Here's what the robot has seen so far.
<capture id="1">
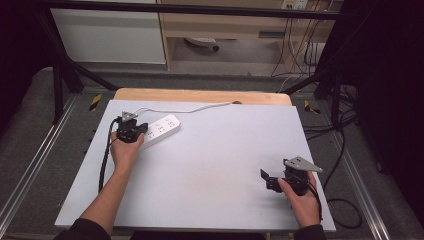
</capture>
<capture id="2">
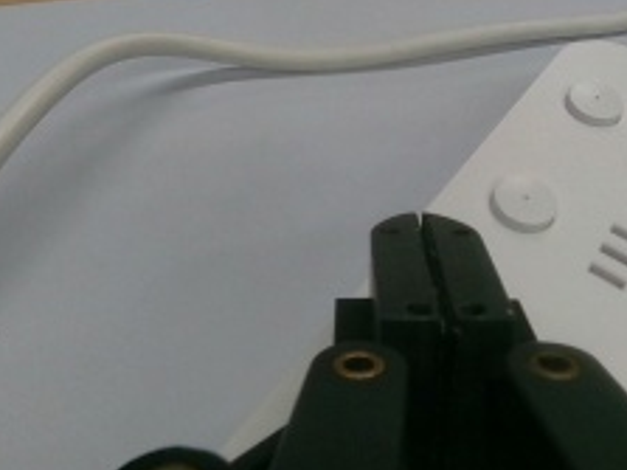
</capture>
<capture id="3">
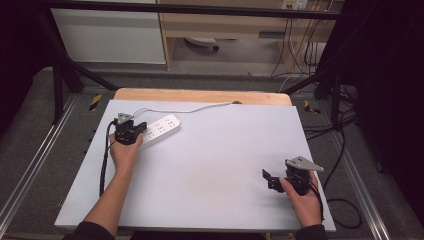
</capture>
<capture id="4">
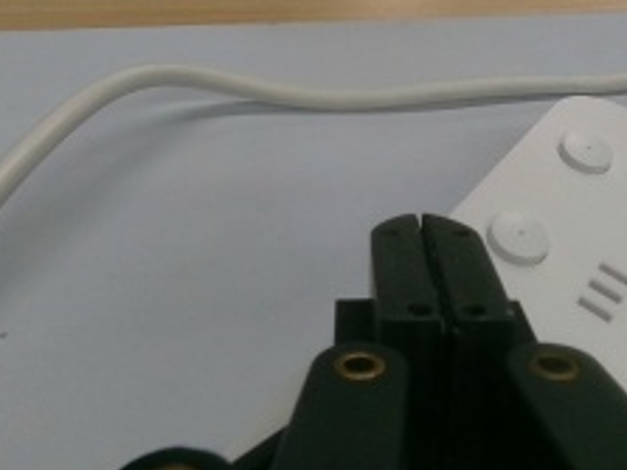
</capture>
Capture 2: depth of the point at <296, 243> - 16.2 centimeters
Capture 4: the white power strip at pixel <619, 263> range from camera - 13.8 centimeters
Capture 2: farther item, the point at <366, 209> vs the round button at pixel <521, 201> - The point at <366, 209>
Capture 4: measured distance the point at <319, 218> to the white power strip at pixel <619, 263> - 8.3 centimeters
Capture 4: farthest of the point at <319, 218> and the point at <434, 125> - The point at <434, 125>
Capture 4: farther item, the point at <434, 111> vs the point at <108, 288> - The point at <434, 111>
